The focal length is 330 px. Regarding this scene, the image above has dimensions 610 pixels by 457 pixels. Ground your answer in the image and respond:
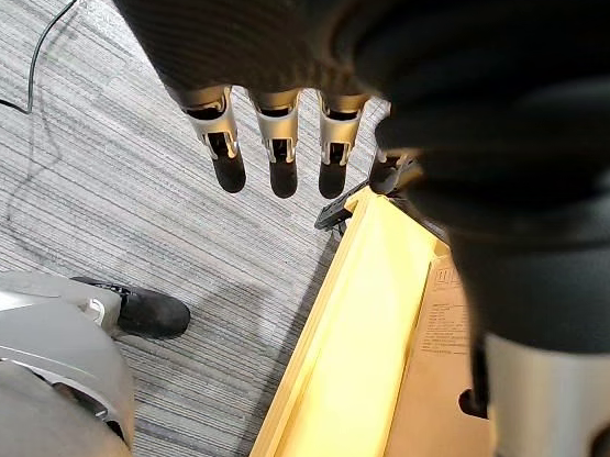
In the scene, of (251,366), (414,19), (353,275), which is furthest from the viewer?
(251,366)

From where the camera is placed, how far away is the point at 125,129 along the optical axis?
563 millimetres

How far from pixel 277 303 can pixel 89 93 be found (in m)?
0.469

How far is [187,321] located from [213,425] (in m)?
0.168

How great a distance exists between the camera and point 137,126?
57.2 centimetres

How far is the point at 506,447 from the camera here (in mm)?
63

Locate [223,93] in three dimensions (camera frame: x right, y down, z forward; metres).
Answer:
(-0.025, -0.041, 0.104)

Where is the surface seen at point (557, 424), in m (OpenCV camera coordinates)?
(0.041, 0.032, 0.052)

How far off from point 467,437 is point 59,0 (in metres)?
0.860

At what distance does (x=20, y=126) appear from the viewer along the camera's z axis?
500 mm

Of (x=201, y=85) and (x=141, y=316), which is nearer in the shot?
(x=201, y=85)

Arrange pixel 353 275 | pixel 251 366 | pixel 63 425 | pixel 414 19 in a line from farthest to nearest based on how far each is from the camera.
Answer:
pixel 251 366, pixel 353 275, pixel 63 425, pixel 414 19

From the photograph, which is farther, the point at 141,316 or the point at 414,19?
the point at 141,316

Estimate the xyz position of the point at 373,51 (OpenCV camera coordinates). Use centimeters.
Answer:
(1.2, -3.0, 5.8)

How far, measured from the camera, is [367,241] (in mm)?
484

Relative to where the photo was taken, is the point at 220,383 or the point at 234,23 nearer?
the point at 234,23

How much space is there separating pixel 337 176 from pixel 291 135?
1.45 inches

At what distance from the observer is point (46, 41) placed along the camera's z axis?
54.3 centimetres

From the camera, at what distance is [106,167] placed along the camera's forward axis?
0.534 m

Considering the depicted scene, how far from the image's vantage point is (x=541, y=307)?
0.165 ft

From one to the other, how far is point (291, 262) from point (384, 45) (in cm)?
58.0

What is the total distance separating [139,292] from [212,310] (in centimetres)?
11.5

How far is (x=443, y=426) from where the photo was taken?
35.5 centimetres
